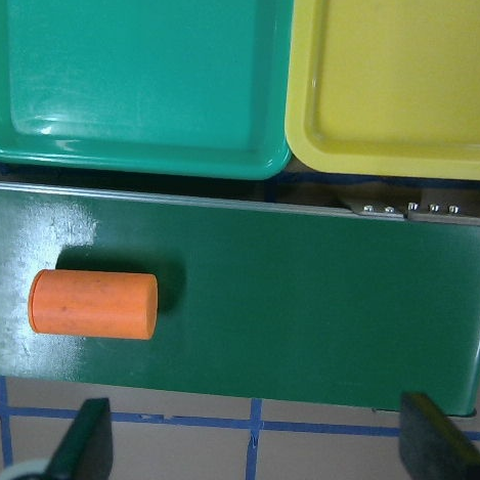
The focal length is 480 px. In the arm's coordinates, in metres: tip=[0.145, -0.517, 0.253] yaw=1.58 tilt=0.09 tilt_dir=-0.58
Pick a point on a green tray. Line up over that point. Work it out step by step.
Green tray: pixel (129, 80)
Spot straight below the gripper: (246, 268)
Error right in the picture: about -0.091 m
Error up in the picture: about 0.140 m
Picture right, in the arm's axes = (cos(yaw), sin(yaw)) = (cos(1.58), sin(1.58)) = (-0.009, 1.000)
Picture up, in the arm's axes = (-sin(yaw), cos(yaw)) = (-1.000, -0.009)
Move = error right * picture right + error up * picture up = -0.091 * (-0.009, 1.000) + 0.140 * (-1.000, -0.009) = (-0.139, -0.092) m
New position = tip + move = (0.145, -0.517) + (-0.139, -0.092) = (0.006, -0.609) m
Distance to move = sqrt((-0.139)^2 + (-0.092)^2) = 0.167 m
Lined up to begin with (within 0.02 m)? 0.167 >= 0.02, so no
